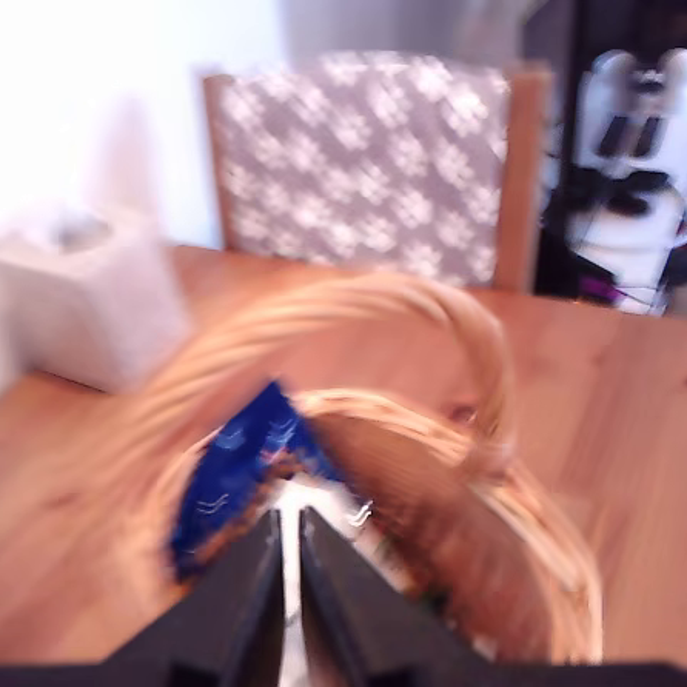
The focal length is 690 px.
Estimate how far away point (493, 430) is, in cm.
27.9
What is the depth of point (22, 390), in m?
0.60
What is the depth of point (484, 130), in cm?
54.9
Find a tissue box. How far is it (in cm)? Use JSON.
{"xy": [96, 311], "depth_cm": 53.4}
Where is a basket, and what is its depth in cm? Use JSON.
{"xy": [476, 530], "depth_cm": 31.0}
